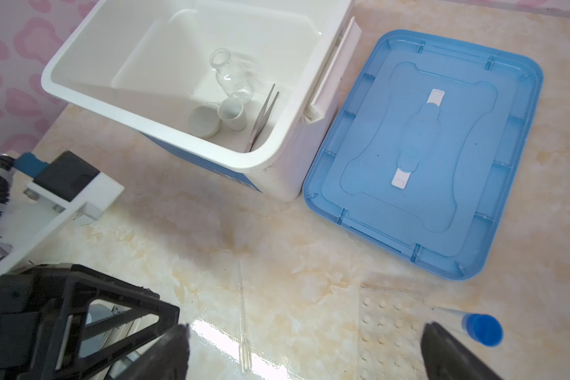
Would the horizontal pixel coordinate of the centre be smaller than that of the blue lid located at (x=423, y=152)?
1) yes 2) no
1
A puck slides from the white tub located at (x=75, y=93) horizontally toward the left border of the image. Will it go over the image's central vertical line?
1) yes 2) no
2
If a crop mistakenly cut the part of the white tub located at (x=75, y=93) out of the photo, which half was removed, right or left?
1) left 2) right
1
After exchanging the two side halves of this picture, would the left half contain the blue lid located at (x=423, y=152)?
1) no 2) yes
2
